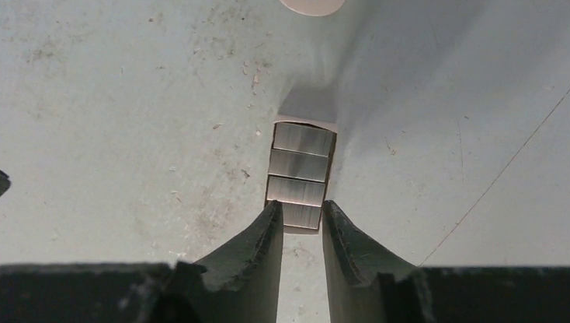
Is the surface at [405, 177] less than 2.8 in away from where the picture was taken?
nope
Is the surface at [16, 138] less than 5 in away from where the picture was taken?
nope
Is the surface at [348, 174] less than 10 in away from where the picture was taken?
yep
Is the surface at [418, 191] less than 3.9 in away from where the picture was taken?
nope
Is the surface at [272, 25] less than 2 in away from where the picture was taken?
nope
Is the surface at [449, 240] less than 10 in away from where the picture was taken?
yep
